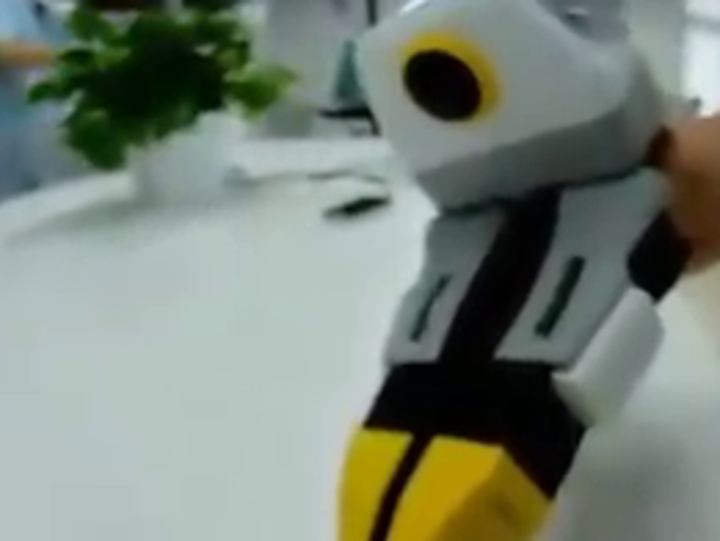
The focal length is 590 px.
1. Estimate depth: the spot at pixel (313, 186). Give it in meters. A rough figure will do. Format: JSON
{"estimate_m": 0.90}
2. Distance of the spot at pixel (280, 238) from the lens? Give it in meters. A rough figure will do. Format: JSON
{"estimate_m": 0.57}
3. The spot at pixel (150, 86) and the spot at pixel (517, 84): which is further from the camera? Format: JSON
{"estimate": "spot at pixel (150, 86)"}
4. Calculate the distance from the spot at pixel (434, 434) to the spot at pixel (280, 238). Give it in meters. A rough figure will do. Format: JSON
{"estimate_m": 0.46}
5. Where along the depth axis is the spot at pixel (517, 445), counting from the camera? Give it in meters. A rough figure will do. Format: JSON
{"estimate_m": 0.12}
